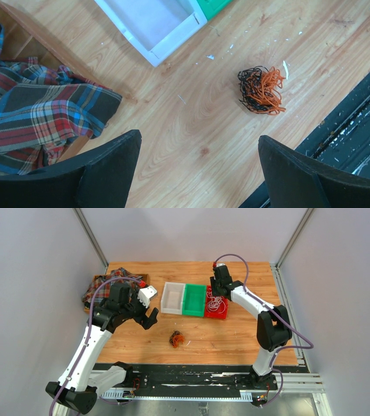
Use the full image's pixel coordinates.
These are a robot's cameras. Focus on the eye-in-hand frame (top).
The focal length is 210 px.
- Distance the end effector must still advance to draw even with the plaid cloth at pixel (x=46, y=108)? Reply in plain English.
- To be level with the plaid cloth at pixel (x=46, y=108), the gripper must still advance 8.1 cm.
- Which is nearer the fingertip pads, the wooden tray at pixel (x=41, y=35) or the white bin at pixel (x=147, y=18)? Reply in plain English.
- If you compare the wooden tray at pixel (x=41, y=35) and the white bin at pixel (x=147, y=18), the one nearest the gripper jaws is the white bin.
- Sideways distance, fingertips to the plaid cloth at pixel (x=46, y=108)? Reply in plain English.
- The left/right gap between the gripper fingers and the plaid cloth at pixel (x=46, y=108) measures 19.4 cm to the left.
